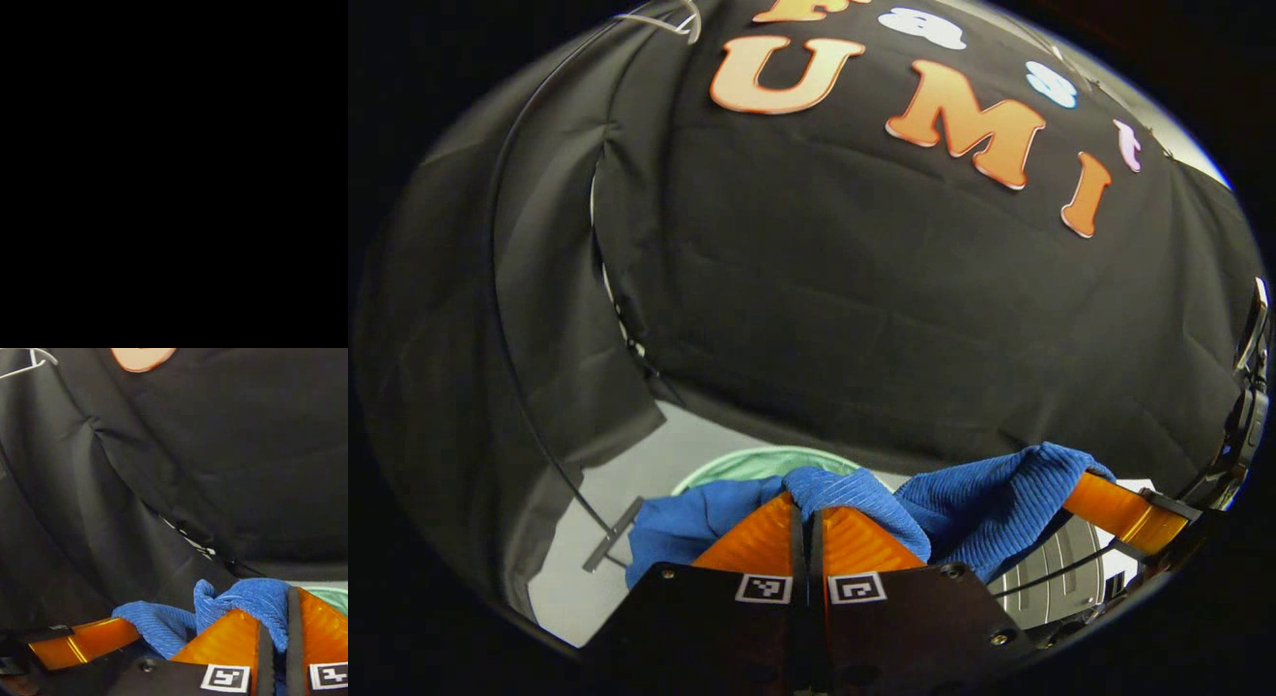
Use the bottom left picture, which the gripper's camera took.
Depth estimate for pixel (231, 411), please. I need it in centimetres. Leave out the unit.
63.4
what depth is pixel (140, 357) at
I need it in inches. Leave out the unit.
25.4
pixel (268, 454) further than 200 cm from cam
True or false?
False
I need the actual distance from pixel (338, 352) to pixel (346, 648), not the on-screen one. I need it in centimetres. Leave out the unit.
64.5
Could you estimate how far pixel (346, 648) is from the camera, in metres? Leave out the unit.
0.078
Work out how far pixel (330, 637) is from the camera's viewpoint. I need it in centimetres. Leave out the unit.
8.9
